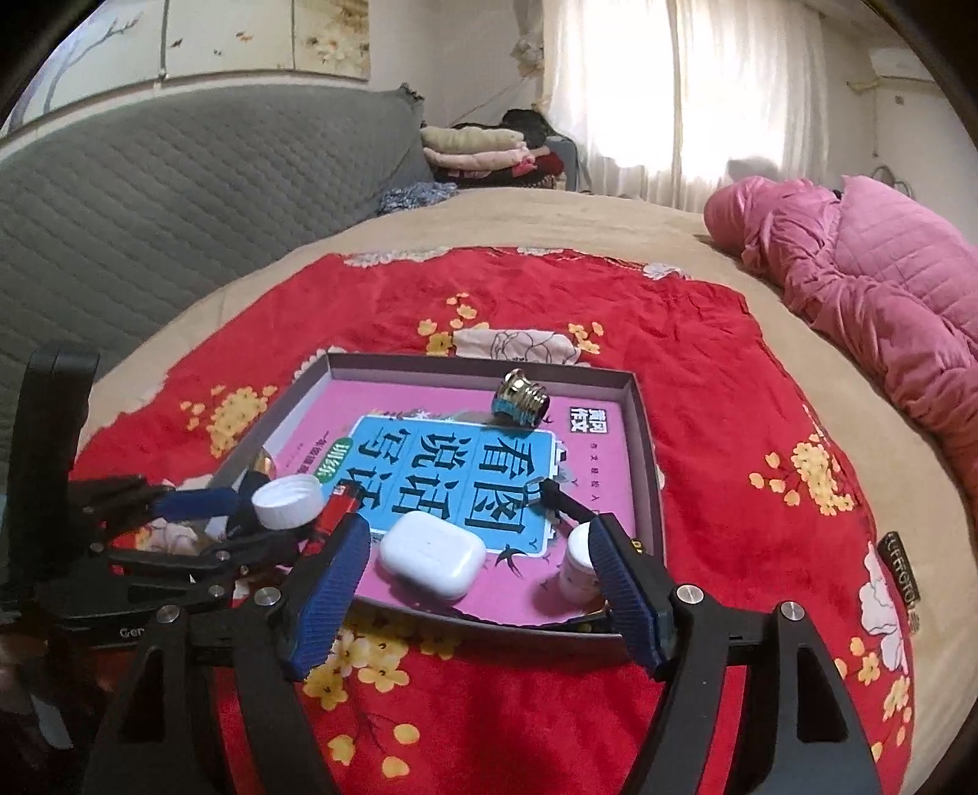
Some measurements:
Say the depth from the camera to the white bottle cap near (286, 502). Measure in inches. 8.3 inches, roughly.
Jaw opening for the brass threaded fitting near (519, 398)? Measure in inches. Around 1.6 inches across.
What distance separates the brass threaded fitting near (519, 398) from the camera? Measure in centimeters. The depth is 28.3 centimeters.
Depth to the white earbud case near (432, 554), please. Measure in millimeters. Around 195 millimeters.
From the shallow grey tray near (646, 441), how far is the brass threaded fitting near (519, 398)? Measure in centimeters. Roughly 9.9 centimeters.
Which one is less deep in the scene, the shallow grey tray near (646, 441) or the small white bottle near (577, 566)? The small white bottle is the nearer one.
